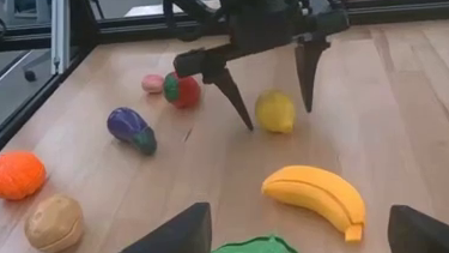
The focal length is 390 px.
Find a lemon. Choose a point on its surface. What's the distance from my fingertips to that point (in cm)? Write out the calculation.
Where the fingertips would meet: at (300, 232), depth ≈ 10.9 cm
Lemon: at (274, 109), depth ≈ 40.9 cm
Ahead = object depth - fingertip depth = 40.9 - 10.9 = 30.0 cm
Right of the fingertips ≈ 0.2 cm
Down from the fingertips ≈ -7.8 cm
Distance = √(ahead² + right² + down²) = √(30.0² + 0.2² + (-7.8)²) = 31.0 cm
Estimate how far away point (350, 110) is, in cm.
45.1
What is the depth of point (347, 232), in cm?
30.1
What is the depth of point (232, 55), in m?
0.395
